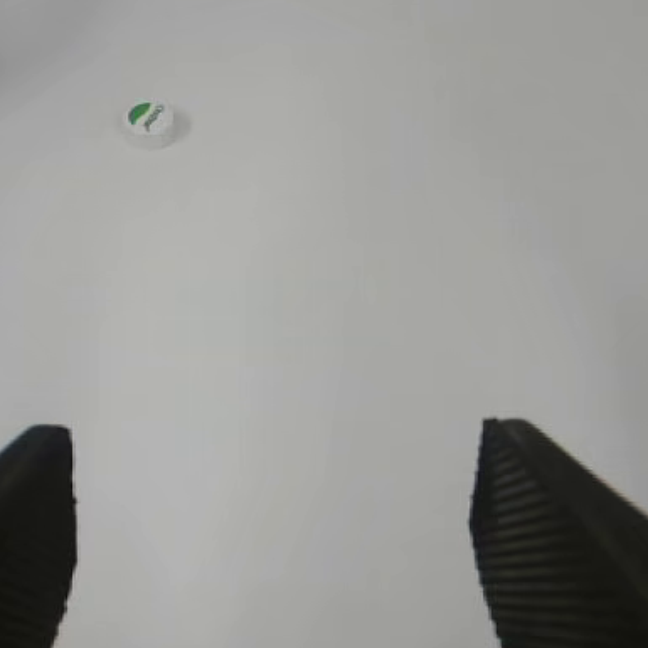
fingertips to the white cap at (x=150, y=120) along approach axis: 34.5 centimeters.
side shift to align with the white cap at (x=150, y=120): Left 6.2 centimeters.
